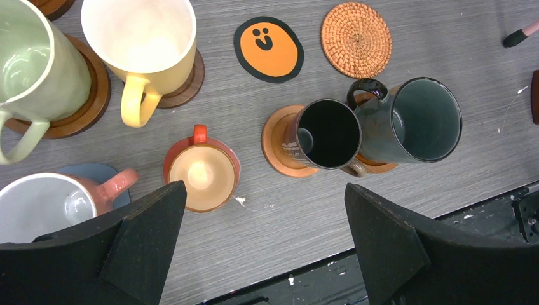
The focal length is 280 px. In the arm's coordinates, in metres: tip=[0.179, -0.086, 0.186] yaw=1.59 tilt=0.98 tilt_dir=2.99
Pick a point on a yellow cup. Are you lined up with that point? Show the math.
Yellow cup: pixel (139, 31)
Going straight down, the gripper lands at: (235, 182)
Gap right in the image: about -0.091 m
Gap up in the image: about 0.141 m
Image right, in the arm's axes = (cos(yaw), sin(yaw)) = (cos(1.59), sin(1.59)) = (-0.019, 1.000)
Image up, in the arm's axes = (-sin(yaw), cos(yaw)) = (-1.000, -0.019)
Move = gap right * image right + gap up * image up = -0.091 * (-0.019, 1.000) + 0.141 * (-1.000, -0.019) = (-0.139, -0.094) m
Target = tip + move = (0.179, -0.086) + (-0.139, -0.094) = (0.040, -0.180) m
Distance to move = sqrt((-0.139)^2 + (-0.094)^2) = 0.168 m
Lined up (within 0.02 m)? 0.168 >= 0.02, so no
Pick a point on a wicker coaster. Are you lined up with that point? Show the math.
Wicker coaster: pixel (356, 35)
Going straight down, the gripper lands at: (235, 182)
Gap right in the image: about 0.169 m
Gap up in the image: about 0.197 m
Image right, in the arm's axes = (cos(yaw), sin(yaw)) = (cos(1.59), sin(1.59)) = (-0.019, 1.000)
Image up, in the arm's axes = (-sin(yaw), cos(yaw)) = (-1.000, -0.019)
Move = gap right * image right + gap up * image up = 0.169 * (-0.019, 1.000) + 0.197 * (-1.000, -0.019) = (-0.200, 0.165) m
Target = tip + move = (0.179, -0.086) + (-0.200, 0.165) = (-0.021, 0.079) m
Distance to move = sqrt((-0.200)^2 + 0.165^2) = 0.259 m
Lined up (within 0.02 m)? 0.259 >= 0.02, so no
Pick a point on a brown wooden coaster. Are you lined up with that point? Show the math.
Brown wooden coaster: pixel (72, 125)
Going straight down, the gripper lands at: (235, 182)
Gap right in the image: about -0.160 m
Gap up in the image: about 0.056 m
Image right, in the arm's axes = (cos(yaw), sin(yaw)) = (cos(1.59), sin(1.59)) = (-0.019, 1.000)
Image up, in the arm's axes = (-sin(yaw), cos(yaw)) = (-1.000, -0.019)
Move = gap right * image right + gap up * image up = -0.160 * (-0.019, 1.000) + 0.056 * (-1.000, -0.019) = (-0.053, -0.161) m
Target = tip + move = (0.179, -0.086) + (-0.053, -0.161) = (0.126, -0.247) m
Distance to move = sqrt((-0.053)^2 + (-0.161)^2) = 0.169 m
Lined up (within 0.02 m)? 0.169 >= 0.02, so no
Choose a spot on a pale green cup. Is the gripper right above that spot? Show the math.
Pale green cup: pixel (46, 81)
Going straight down, the gripper lands at: (235, 182)
Gap right in the image: about -0.145 m
Gap up in the image: about 0.075 m
Image right, in the arm's axes = (cos(yaw), sin(yaw)) = (cos(1.59), sin(1.59)) = (-0.019, 1.000)
Image up, in the arm's axes = (-sin(yaw), cos(yaw)) = (-1.000, -0.019)
Move = gap right * image right + gap up * image up = -0.145 * (-0.019, 1.000) + 0.075 * (-1.000, -0.019) = (-0.072, -0.146) m
Target = tip + move = (0.179, -0.086) + (-0.072, -0.146) = (0.107, -0.232) m
Distance to move = sqrt((-0.072)^2 + (-0.146)^2) = 0.163 m
Lined up (within 0.02 m)? 0.163 >= 0.02, so no
